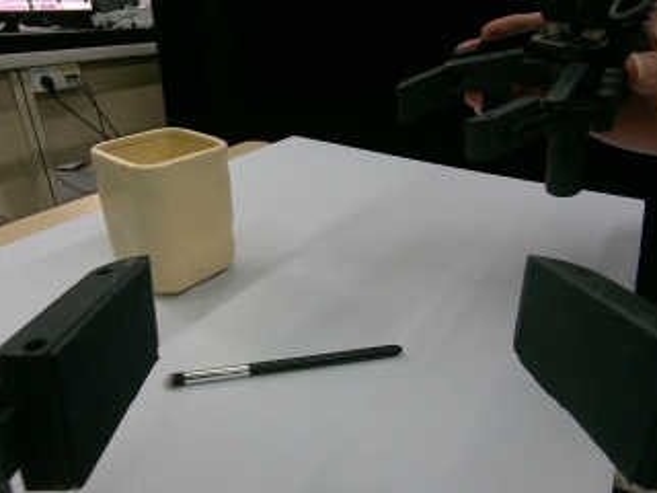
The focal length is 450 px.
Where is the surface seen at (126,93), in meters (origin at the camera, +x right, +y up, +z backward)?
(-0.799, 0.604, -1.708)

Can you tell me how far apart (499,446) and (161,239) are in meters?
0.251

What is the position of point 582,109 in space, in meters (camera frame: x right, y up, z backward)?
(0.128, 0.069, -0.232)

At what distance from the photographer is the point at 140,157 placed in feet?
1.184

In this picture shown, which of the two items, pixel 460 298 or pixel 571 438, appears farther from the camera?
pixel 460 298

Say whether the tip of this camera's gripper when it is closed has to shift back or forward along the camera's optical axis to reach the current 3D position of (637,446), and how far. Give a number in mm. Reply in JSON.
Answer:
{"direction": "back", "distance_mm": 41}

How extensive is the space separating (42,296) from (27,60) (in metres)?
1.427

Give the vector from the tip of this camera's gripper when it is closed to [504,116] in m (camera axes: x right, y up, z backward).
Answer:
(0.085, 0.073, -0.116)

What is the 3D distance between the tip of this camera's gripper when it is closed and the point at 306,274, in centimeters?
27.4

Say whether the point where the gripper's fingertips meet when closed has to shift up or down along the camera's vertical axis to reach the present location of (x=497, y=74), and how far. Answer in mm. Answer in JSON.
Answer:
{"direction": "up", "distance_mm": 119}

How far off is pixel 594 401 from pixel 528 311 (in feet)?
0.074

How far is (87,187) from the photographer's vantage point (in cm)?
218.7

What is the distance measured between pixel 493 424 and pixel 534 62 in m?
0.221

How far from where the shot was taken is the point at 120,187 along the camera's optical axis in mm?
307

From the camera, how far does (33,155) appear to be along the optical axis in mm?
1504

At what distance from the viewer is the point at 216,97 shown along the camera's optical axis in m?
1.496

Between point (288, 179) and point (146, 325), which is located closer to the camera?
point (146, 325)

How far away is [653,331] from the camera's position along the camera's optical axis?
70mm

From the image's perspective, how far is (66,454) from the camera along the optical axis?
0.196 ft

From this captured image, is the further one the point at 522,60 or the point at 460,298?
the point at 460,298

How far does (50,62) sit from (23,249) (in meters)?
1.368

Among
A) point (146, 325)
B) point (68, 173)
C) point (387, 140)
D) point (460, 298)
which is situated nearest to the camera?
point (146, 325)

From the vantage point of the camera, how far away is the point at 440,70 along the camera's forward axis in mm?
295

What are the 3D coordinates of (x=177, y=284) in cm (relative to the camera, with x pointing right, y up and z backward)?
(-11.7, -3.0, -34.0)

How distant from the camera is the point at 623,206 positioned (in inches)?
21.57

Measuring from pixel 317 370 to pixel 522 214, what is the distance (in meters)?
0.338

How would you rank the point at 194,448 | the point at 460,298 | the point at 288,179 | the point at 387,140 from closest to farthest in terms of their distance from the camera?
1. the point at 194,448
2. the point at 460,298
3. the point at 288,179
4. the point at 387,140
